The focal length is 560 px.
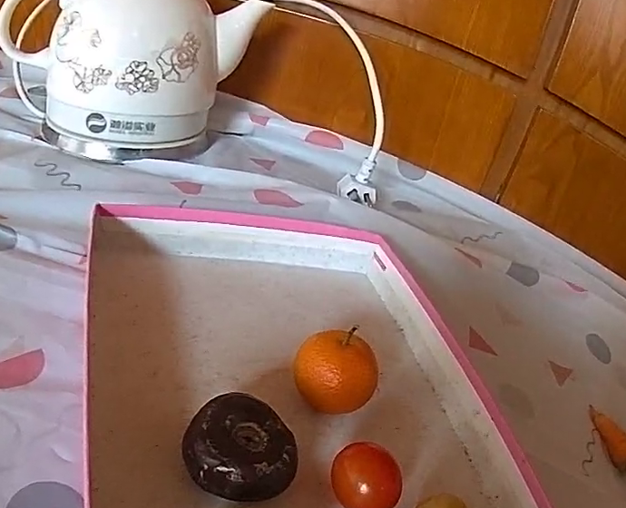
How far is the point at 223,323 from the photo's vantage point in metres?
0.29

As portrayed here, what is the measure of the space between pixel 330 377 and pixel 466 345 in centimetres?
15.5

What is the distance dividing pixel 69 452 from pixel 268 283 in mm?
169

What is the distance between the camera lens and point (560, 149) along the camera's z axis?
54.4cm

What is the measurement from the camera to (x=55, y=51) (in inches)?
16.32

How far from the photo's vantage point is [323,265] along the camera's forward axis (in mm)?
369

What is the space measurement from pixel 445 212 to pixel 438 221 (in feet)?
0.08

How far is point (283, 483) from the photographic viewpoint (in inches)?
7.60

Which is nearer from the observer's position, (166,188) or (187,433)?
(187,433)

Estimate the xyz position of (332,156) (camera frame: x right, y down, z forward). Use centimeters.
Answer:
(2.2, -9.7, 54.9)

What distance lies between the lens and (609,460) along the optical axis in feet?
1.07

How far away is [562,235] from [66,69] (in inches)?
20.09

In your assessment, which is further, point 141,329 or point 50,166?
point 50,166

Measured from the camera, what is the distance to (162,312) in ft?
0.92

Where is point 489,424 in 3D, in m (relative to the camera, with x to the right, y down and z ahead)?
(0.089, 0.077, 0.256)

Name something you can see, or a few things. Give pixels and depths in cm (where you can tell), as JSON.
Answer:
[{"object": "kettle", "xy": [132, 54], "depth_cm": 40.5}, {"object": "tray", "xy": [494, 399]}]

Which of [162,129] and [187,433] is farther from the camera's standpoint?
[162,129]

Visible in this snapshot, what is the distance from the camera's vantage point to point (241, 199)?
394 mm
